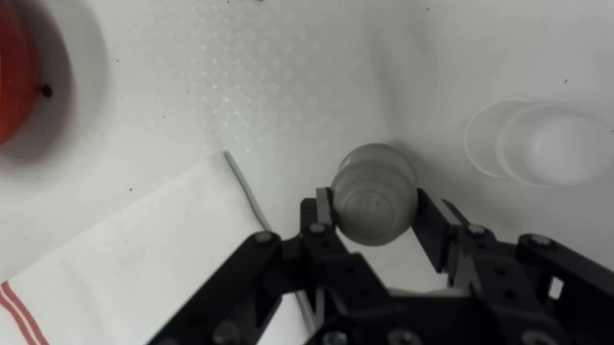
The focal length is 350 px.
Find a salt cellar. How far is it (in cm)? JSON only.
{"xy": [374, 201], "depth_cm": 15.2}
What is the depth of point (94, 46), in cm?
25.8
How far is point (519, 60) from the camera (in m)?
0.191
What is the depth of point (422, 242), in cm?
16.1
